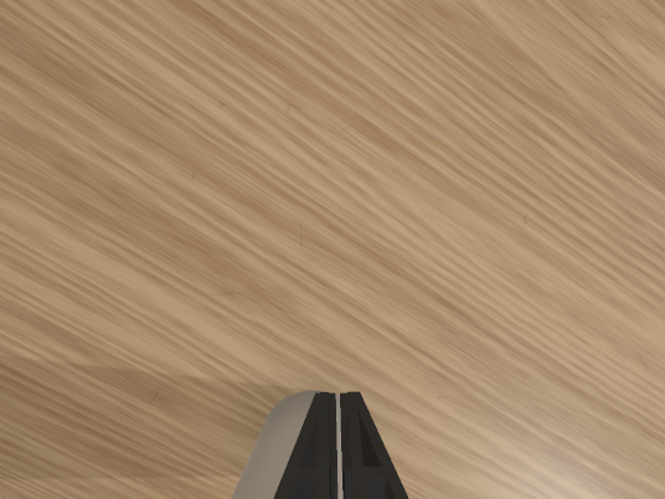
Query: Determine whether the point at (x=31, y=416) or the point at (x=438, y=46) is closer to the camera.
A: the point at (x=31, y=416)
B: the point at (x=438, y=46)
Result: B
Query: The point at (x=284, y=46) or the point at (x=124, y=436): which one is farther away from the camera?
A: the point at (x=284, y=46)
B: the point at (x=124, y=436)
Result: B
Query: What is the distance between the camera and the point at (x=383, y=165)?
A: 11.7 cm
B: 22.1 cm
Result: B
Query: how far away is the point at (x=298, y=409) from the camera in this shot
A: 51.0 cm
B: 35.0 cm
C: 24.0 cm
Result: C
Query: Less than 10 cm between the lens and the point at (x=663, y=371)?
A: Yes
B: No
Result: B
